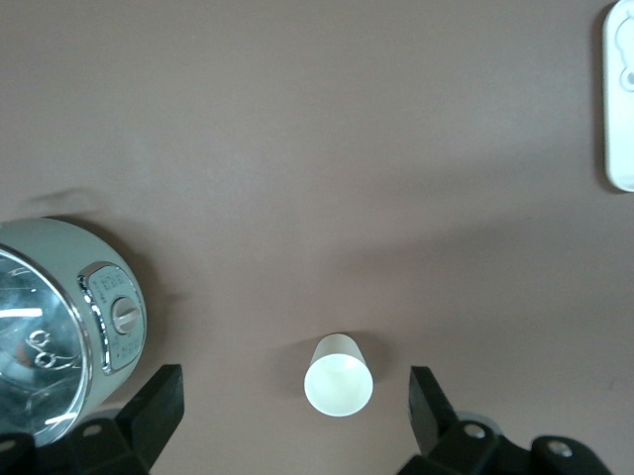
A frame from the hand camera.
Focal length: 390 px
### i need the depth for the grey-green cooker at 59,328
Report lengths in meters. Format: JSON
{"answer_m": 0.426}

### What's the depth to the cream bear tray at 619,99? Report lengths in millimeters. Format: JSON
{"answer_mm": 450}

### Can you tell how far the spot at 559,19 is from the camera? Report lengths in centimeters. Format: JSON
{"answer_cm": 44.0}

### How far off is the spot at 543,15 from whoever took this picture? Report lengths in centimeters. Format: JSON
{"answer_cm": 44.0}

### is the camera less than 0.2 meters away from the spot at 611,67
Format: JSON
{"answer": false}

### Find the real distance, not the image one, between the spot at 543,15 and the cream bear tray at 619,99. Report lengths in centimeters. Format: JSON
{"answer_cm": 13.4}

